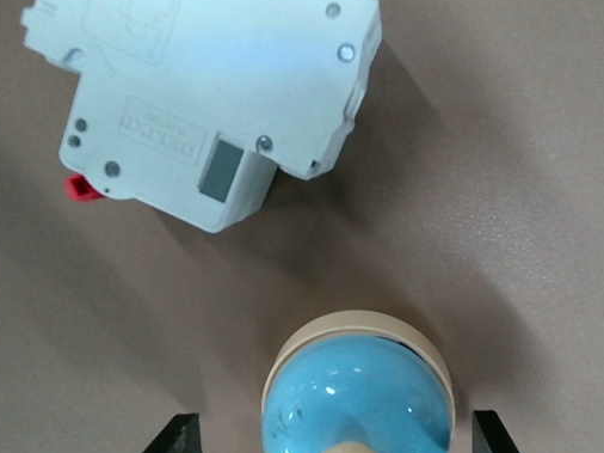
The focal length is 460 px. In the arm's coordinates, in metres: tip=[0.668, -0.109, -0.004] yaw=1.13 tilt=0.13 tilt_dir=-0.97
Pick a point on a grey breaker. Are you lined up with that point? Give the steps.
Grey breaker: at (204, 99)
Where the gripper would land: (336, 420)
Error right in the picture ≈ -0.024 m
Error up in the picture ≈ 0.105 m
Picture right, in the arm's axes = (cos(yaw), sin(yaw)) = (cos(1.13), sin(1.13)) = (0.427, 0.904)
Picture up, in the arm's axes = (-sin(yaw), cos(yaw)) = (-0.904, 0.427)
Move = error right * picture right + error up * picture up = -0.024 * (0.427, 0.904) + 0.105 * (-0.904, 0.427) = (-0.105, 0.023) m
Goal = tip + move = (0.668, -0.109) + (-0.105, 0.023) = (0.563, -0.086) m
Distance to move = sqrt((-0.105)^2 + 0.023^2) = 0.107 m
Lined up (within 0.02 m)? 0.107 >= 0.02, so no
